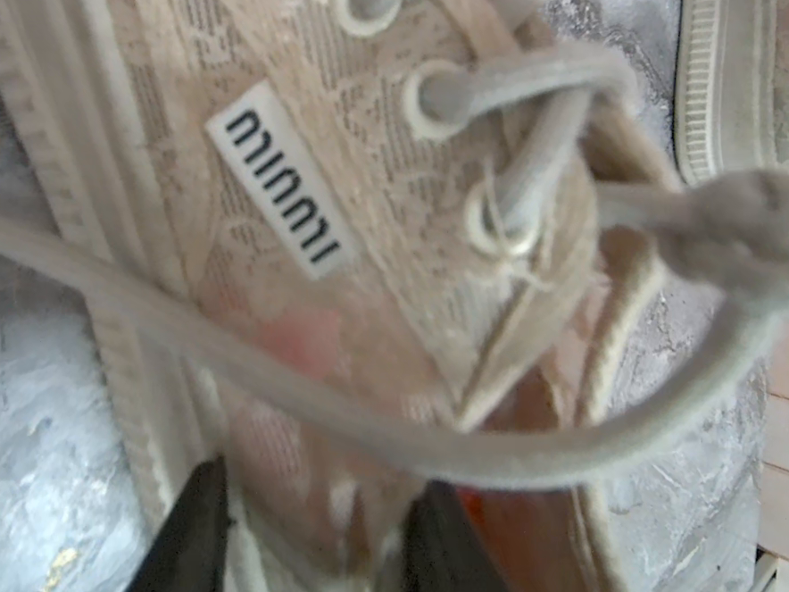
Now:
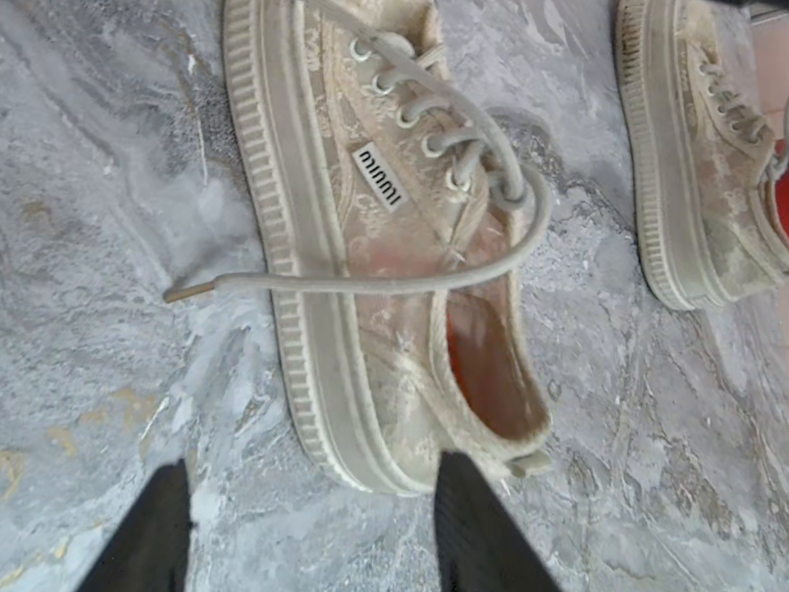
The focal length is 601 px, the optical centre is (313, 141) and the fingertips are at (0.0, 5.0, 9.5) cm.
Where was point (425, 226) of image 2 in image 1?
[404, 335]
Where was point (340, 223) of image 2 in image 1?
[187, 279]
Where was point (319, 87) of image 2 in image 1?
out of view
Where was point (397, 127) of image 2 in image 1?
[338, 34]
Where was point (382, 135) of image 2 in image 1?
[293, 60]
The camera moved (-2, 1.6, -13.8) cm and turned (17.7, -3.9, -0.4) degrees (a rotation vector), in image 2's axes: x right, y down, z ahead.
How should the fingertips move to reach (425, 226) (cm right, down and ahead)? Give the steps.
Match in image 1: (404, 335)
Lens distortion: small
Corrected for the turn = (404, 335) rotated by (-17.7, 3.9, 0.4) degrees = (464, 577)
Shift in y = 577 − 226 = 351 px
Pixels from centre = 577 − 141 = 436 px
Depth = (focal length × move down − pixels from centre × move ahead) ÷ shift = (601 × 1.6 − 436 × (-13.8)) ÷ 351 = (961.6 − (-6016.8)) ÷ 351 = 6978.4 ÷ 351 = 19.9 cm
Right of the camera ≈ 3.7 cm
Down from the camera ≈ 2.6 cm
From the fingertips = (right, down, depth) − fingertips = (3.7, 2.6, 19.9) − (0.0, 5.0, 9.5) = (3.7, -2.4, 10.4) cm
Would closing now pinch that exact spot? no
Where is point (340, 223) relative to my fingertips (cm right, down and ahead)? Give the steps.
Match in image 1: (187, 279)
Lens distortion: small
Corrected for the turn = (187, 279) rotated by (-17.7, 3.9, 0.4) degrees = (214, 493)
Shift in y = 493 − 223 = 270 px
Pixels from centre = 493 − 141 = 352 px
Depth = (focal length × move down − pixels from centre × move ahead) ÷ shift = (601 × 1.6 − 352 × (-13.8)) ÷ 270 = (961.6 − (-4857.6)) ÷ 270 = 5819.2 ÷ 270 = 21.6 cm
Right of the camera ≈ 1.0 cm
Down from the camera ≈ 2.8 cm
From the fingertips = (right, down, depth) − fingertips = (1.0, 2.8, 21.6) − (0.0, 5.0, 9.5) = (1.0, -2.2, 12.1) cm
Would closing now pinch that exact spot? no
